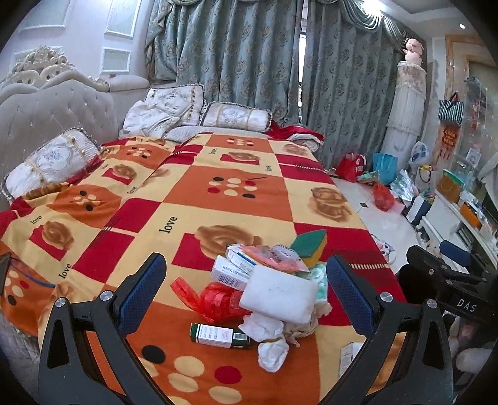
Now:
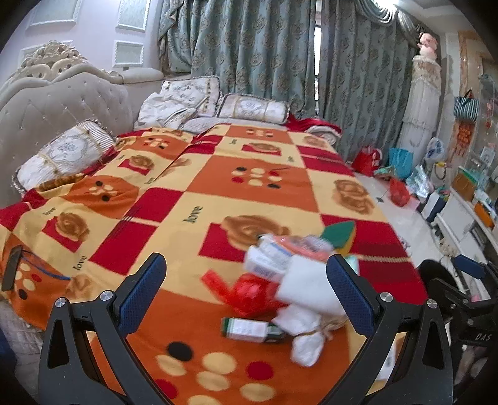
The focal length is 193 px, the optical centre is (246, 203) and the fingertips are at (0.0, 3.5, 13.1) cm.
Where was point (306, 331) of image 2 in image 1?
[269, 338]
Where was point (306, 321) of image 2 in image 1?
[269, 329]
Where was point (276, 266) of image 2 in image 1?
[242, 275]
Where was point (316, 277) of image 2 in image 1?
[280, 286]
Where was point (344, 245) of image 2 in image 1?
[312, 255]
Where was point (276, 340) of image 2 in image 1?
[242, 346]
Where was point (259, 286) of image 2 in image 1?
[224, 294]
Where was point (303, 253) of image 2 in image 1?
[267, 263]
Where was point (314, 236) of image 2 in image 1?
[282, 246]
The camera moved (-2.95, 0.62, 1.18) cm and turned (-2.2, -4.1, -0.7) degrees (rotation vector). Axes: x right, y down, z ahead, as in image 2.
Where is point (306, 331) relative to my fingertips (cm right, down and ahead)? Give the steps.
Same point in image 1: (269, 338)
Lens distortion: too large to triangulate
Depth: about 17.3 cm
Right of the camera: about 6.7 cm
Down from the camera: about 14.2 cm
From the fingertips = (right, down, depth) - fingertips = (6.7, 14.2, 17.3) - (0.0, 3.5, 13.1) = (6.7, 10.7, 4.2) cm
Would the fingertips close on that exact spot? no
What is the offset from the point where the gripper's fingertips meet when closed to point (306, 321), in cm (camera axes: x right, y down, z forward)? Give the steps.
Same point in image 1: (269, 329)
Lens distortion: too large to triangulate
Depth: about 17.9 cm
Right of the camera: about 6.8 cm
Down from the camera: about 13.3 cm
From the fingertips = (right, down, depth) - fingertips = (6.8, 13.3, 17.9) - (0.0, 3.5, 13.1) = (6.8, 9.8, 4.8) cm
Would the fingertips close on that exact spot? no
